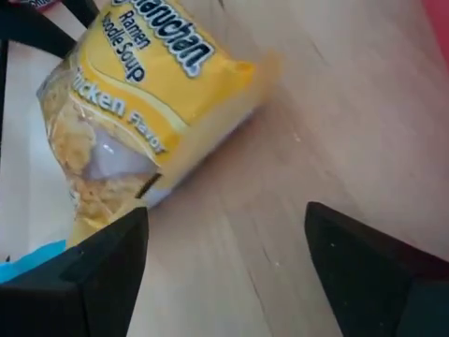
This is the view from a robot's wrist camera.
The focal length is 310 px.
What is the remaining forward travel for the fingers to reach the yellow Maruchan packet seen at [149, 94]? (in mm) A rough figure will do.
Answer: 24 millimetres
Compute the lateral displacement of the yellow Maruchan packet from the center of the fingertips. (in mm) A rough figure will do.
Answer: Left: 30 millimetres
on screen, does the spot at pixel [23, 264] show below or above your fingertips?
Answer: Below
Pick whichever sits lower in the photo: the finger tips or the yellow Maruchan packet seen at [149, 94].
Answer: The finger tips
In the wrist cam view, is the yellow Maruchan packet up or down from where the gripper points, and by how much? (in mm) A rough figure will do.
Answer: Up: 42 millimetres
